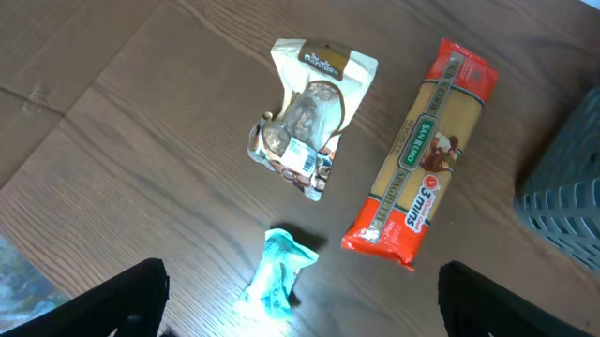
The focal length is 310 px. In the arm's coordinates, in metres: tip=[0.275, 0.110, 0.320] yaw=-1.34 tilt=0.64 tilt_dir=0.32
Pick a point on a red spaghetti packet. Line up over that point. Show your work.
Red spaghetti packet: pixel (386, 234)
Where the gripper would land: (317, 236)
Offset right in the picture ≈ 0.088 m
Offset up in the picture ≈ 0.005 m
Picture right, in the arm's axes = (cos(yaw), sin(yaw)) = (cos(-1.34), sin(-1.34)) = (0.229, -0.973)
Picture up, in the arm's axes = (-sin(yaw), cos(yaw)) = (0.973, 0.229)
Move = offset right * picture right + offset up * picture up = 0.088 * (0.229, -0.973) + 0.005 * (0.973, 0.229) = (0.025, -0.084) m
Target = tip + move = (0.275, 0.110) + (0.025, -0.084) = (0.300, 0.026) m
Length of the move = sqrt(0.025^2 + (-0.084)^2) = 0.088 m
Already lined up (within 0.02 m)? 0.088 >= 0.02, so no
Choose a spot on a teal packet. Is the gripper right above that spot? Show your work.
Teal packet: pixel (263, 303)
Where the gripper would land: (317, 236)
Offset right in the picture ≈ -0.064 m
Offset up in the picture ≈ -0.081 m
Picture right, in the arm's axes = (cos(yaw), sin(yaw)) = (cos(-1.34), sin(-1.34)) = (0.229, -0.973)
Picture up, in the arm's axes = (-sin(yaw), cos(yaw)) = (0.973, 0.229)
Move = offset right * picture right + offset up * picture up = -0.064 * (0.229, -0.973) + (-0.081) * (0.973, 0.229) = (-0.093, 0.044) m
Target = tip + move = (0.275, 0.110) + (-0.093, 0.044) = (0.182, 0.154) m
Length of the move = sqrt((-0.093)^2 + 0.044^2) = 0.103 m
Lined up (within 0.02 m)? 0.103 >= 0.02, so no
